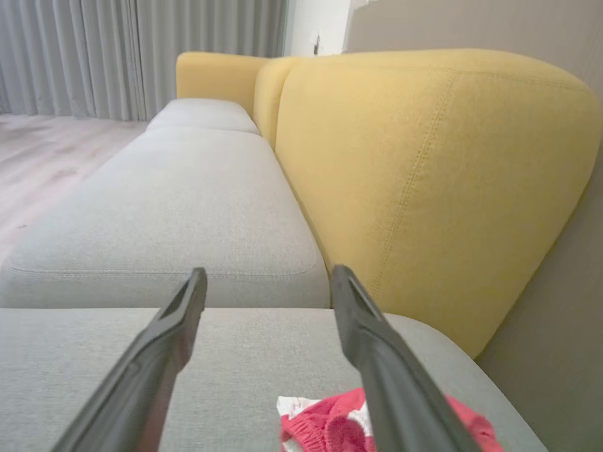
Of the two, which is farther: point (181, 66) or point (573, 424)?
point (181, 66)

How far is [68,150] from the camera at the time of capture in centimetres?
199.8

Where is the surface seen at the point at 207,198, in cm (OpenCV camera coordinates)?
(-20.1, -5.9, 65.0)

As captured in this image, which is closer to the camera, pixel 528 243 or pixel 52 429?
pixel 52 429

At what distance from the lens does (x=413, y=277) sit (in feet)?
1.631

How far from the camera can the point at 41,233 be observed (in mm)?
476

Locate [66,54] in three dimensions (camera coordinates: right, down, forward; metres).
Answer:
(-2.246, -1.666, 2.795)

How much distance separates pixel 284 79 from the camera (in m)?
1.424

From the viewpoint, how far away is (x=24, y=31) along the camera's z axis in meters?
2.633

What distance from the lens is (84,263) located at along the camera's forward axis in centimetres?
43.8

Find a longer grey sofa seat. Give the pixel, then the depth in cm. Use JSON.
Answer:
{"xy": [175, 208], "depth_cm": 58.6}

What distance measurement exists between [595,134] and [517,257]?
189 mm

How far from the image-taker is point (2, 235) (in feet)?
3.342

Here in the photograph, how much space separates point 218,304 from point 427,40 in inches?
36.40

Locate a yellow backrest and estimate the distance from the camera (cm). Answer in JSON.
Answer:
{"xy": [428, 175], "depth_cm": 43.3}

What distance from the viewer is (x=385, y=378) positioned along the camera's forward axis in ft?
0.223

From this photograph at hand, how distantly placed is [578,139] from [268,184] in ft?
1.928

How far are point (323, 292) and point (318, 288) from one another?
0.017 meters

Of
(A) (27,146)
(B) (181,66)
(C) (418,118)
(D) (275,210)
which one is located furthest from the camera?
(B) (181,66)
